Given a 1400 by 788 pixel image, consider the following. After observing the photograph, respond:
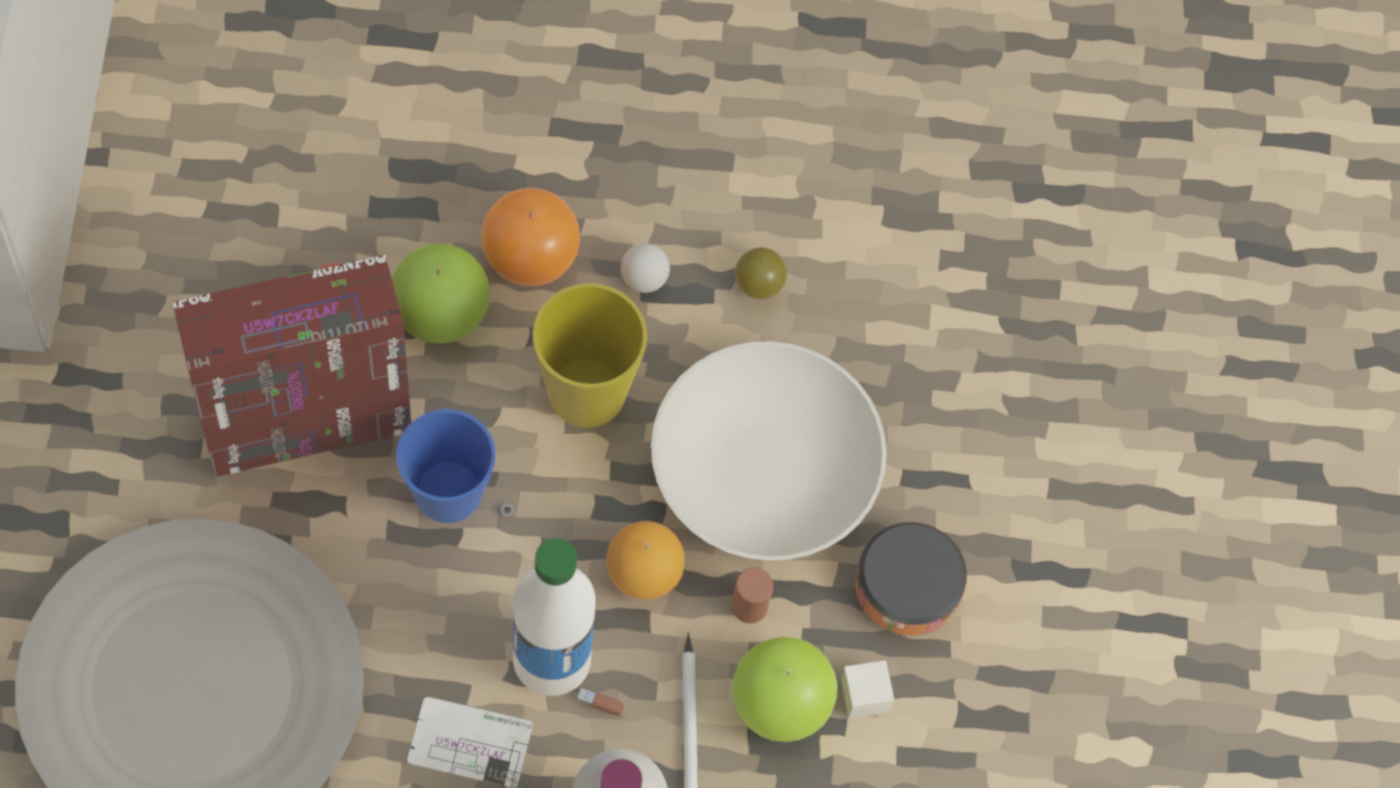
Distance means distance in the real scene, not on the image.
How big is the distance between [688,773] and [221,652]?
1.218ft

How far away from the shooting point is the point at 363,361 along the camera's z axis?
2.253 meters

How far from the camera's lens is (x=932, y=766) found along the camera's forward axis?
7.619 ft

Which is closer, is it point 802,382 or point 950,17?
point 802,382

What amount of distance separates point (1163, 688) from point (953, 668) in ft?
0.542

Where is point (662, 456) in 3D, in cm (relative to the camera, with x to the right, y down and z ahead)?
(-3.0, 4.9, 237.4)

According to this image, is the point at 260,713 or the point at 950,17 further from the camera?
the point at 950,17

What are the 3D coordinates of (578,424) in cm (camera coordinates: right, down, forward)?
(-9.7, 2.4, 240.8)

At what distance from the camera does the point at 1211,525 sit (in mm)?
2413

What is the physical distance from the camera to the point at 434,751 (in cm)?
230.4

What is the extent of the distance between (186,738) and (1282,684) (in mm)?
851

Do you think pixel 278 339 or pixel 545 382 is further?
pixel 545 382

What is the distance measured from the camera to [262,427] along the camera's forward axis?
231.5 cm

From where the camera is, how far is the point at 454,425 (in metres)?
2.343

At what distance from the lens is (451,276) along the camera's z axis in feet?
7.809

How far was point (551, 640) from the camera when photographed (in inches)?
86.69

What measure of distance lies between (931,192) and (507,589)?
49.5 cm
